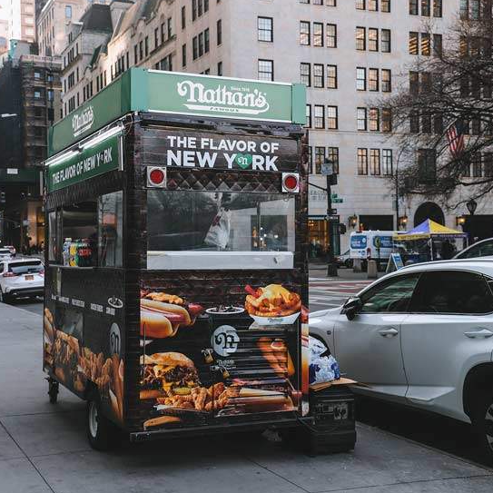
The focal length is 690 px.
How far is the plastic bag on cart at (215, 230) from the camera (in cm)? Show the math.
Endpoints: (225, 208), (209, 245)
True size ≈ 34.0 cm
Apparent size = sqrt((225 - 209)^2 + (245 - 208)^2) = 40 px
Depth = focal length * true size / apparent size = 690 * 34.0 / 40 = 586.5 cm
